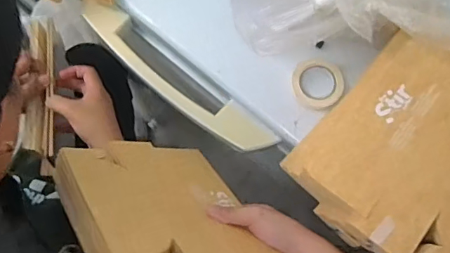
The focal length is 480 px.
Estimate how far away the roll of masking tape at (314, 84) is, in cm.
56.9
